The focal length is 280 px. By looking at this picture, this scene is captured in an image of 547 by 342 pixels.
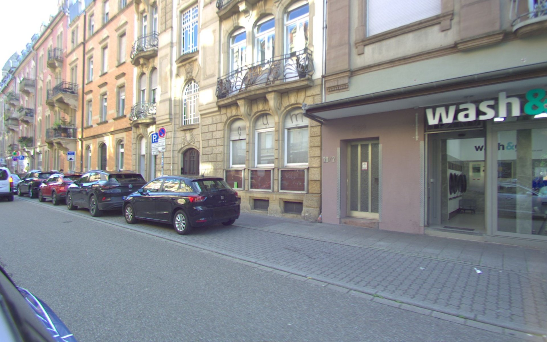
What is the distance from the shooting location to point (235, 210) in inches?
286

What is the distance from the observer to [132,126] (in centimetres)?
1629

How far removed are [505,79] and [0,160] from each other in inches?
2485

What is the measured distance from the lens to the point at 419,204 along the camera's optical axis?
6739mm

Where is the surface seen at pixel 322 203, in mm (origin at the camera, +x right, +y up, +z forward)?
(1579, -950, 8359)

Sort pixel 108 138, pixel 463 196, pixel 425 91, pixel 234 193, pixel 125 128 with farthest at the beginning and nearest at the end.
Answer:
pixel 108 138 > pixel 125 128 > pixel 463 196 > pixel 234 193 > pixel 425 91

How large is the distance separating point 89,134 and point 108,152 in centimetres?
404

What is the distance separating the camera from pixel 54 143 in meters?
23.5

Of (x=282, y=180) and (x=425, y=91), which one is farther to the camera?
(x=282, y=180)

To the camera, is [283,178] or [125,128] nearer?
[283,178]

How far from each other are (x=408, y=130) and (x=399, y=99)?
95 cm

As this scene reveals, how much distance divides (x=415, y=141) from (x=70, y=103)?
25563 millimetres

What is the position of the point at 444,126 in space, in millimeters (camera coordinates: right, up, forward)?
(4315, 1044, 7013)

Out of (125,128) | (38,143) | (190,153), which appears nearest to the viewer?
(190,153)

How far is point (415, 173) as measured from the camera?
6.83m

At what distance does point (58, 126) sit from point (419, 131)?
84.4 ft

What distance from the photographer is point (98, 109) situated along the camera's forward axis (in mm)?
20675

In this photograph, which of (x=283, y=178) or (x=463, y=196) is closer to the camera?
(x=283, y=178)

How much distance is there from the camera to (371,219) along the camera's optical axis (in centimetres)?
784

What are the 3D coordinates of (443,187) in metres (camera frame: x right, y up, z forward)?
(4.38, -0.44, 7.15)

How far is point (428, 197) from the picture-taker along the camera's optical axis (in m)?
6.63

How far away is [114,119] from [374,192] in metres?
17.0

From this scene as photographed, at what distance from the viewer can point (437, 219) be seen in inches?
281
